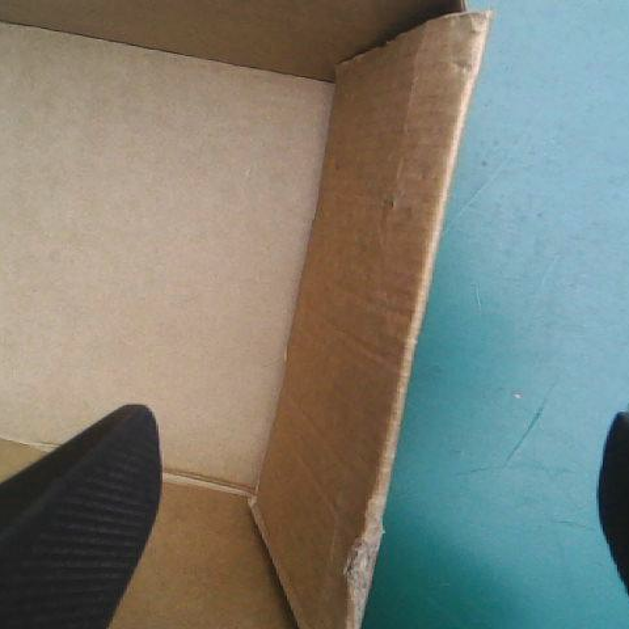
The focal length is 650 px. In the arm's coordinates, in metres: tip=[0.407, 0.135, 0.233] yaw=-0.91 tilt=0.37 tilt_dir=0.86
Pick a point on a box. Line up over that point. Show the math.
Box: pixel (153, 150)
Spot straight below the gripper: (391, 413)
Offset right in the picture ≈ -0.104 m
Offset up in the picture ≈ 0.086 m
Picture right, in the arm's axes = (cos(yaw), sin(yaw)) = (cos(-0.91), sin(-0.91)) = (0.614, -0.790)
Picture up, in the arm's axes = (-sin(yaw), cos(yaw)) = (0.790, 0.614)
Move = offset right × picture right + offset up × picture up = -0.104 × (0.614, -0.790) + 0.086 × (0.790, 0.614) = (0.004, 0.135) m
Target = tip + move = (0.407, 0.135) + (0.004, 0.135) = (0.411, 0.270) m
Length of the move = √(0.004² + 0.135²) = 0.135 m
Lined up before moving (within 0.02 m)? 0.135 ≥ 0.02, so no
